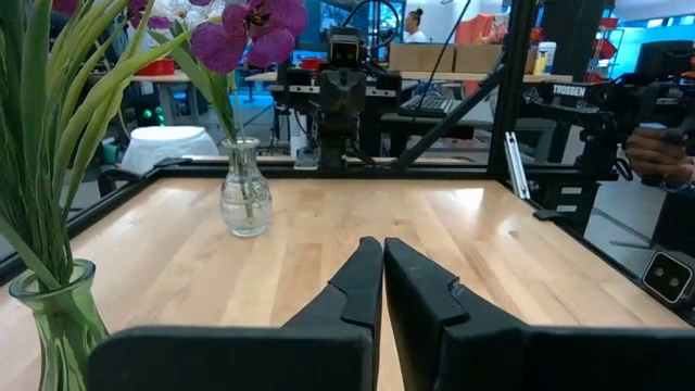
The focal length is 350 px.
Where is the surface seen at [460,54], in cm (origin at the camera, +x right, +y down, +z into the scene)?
(63.7, -83.1, 201.4)

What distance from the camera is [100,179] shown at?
2.191 ft

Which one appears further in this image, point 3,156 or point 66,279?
point 66,279

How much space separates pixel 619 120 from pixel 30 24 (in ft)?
2.970

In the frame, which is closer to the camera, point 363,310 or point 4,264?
point 363,310

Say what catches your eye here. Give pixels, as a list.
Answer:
- clear glass vase (247, 196)

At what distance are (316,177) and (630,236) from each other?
2646 mm

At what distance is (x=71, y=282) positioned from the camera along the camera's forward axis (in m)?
0.199

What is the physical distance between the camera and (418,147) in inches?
29.82

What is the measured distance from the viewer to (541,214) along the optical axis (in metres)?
0.596

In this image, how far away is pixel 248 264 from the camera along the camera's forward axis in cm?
44.8

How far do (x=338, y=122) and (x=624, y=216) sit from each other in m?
2.984

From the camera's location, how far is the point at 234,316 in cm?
35.8

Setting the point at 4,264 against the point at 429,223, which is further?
the point at 429,223

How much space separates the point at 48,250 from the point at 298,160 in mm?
624

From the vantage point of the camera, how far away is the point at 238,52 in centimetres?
11.7

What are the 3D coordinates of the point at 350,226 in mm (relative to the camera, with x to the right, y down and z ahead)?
(0, 43, 555)

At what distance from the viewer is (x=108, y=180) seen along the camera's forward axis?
2.197 ft
